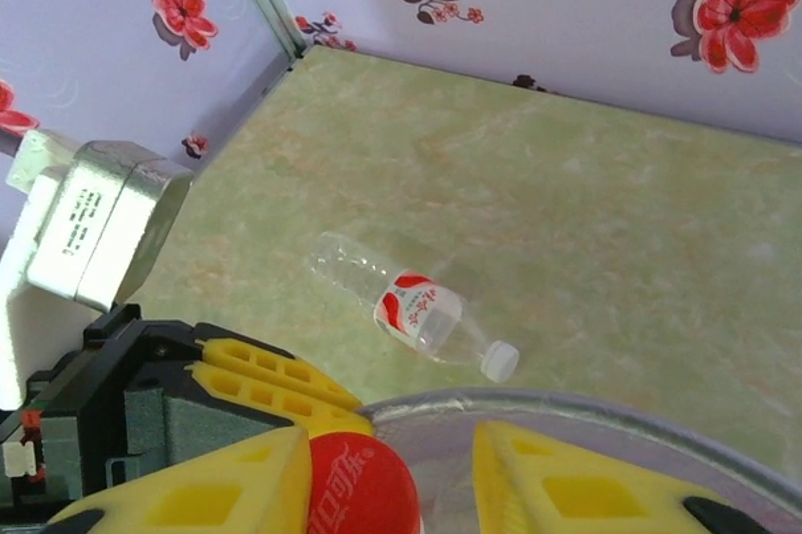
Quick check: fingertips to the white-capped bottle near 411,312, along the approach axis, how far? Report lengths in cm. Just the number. 30.7
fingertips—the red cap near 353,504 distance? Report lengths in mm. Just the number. 13
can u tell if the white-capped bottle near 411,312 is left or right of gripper right
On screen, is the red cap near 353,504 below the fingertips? yes
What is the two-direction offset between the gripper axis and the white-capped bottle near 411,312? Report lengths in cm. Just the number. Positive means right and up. [2.4, -16.3]
